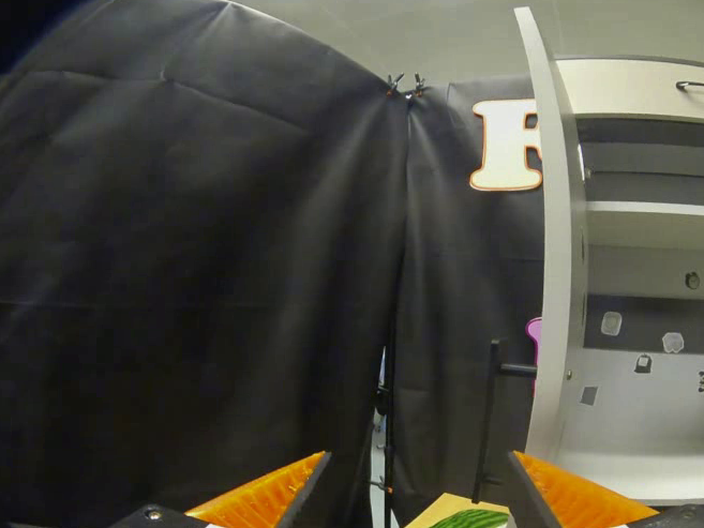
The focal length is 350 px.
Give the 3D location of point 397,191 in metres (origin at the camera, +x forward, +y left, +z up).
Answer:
(0.766, -0.097, 0.191)

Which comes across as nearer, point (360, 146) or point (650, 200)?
point (650, 200)

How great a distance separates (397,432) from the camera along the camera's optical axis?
71.8cm

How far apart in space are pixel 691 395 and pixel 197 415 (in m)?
0.844

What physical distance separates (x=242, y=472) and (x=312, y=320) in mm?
320

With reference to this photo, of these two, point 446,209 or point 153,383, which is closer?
point 153,383

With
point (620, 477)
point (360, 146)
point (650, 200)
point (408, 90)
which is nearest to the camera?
point (620, 477)

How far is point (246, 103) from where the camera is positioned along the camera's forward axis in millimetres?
502

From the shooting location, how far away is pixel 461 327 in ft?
2.248

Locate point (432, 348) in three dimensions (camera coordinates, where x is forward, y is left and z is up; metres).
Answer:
(0.710, -0.173, -0.209)

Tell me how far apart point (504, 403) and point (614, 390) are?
0.239 meters

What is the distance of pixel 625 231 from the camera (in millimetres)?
404

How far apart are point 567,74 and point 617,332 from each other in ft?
1.701

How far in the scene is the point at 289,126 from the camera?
0.566 meters

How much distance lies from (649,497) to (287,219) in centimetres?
72.4

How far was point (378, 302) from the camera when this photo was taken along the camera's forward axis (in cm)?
70.6

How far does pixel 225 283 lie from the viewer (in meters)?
0.478

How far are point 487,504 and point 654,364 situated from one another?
0.548m

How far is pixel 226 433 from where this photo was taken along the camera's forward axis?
439 mm

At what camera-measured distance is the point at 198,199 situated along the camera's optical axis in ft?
1.482

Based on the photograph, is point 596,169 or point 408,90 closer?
point 596,169

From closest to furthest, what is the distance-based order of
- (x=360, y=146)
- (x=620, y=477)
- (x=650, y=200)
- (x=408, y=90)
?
(x=620, y=477), (x=650, y=200), (x=360, y=146), (x=408, y=90)

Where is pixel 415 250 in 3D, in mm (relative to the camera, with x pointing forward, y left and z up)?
(750, -139, 36)
